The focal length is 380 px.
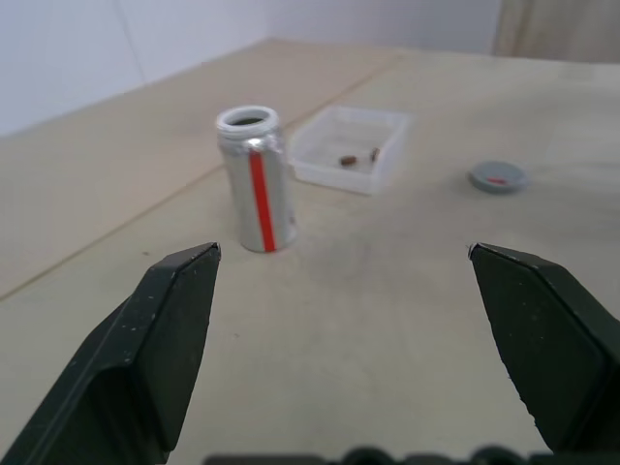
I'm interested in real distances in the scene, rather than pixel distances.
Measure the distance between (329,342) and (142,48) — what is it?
0.732 metres

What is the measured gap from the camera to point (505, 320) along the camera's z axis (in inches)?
3.40

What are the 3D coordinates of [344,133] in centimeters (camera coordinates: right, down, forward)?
(3.8, -11.8, 45.1)

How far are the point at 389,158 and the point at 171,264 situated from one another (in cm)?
33.0

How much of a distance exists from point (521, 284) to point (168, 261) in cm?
7.5

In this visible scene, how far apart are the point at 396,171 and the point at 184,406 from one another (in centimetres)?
34.9

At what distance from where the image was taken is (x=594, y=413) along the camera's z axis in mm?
62

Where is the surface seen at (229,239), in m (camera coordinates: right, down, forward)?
(-0.071, 0.006, 0.329)

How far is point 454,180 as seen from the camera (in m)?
0.371

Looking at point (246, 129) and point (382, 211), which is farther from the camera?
point (382, 211)

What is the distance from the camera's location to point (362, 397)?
211 millimetres

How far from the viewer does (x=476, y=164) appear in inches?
15.32

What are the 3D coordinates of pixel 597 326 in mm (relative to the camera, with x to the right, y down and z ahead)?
(48, 16, 63)

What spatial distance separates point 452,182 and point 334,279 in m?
0.168

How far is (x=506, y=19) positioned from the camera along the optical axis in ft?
3.508

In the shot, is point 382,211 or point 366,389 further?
point 382,211

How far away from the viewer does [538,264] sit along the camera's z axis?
78 mm

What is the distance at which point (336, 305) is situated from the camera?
10.39 inches

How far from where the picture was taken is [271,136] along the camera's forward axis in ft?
0.884

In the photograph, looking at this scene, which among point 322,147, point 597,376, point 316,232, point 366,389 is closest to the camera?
point 597,376

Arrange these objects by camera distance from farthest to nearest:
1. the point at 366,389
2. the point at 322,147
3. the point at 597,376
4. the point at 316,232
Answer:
1. the point at 322,147
2. the point at 316,232
3. the point at 366,389
4. the point at 597,376

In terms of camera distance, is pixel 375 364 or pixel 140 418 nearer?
pixel 140 418

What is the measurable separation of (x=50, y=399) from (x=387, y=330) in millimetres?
211
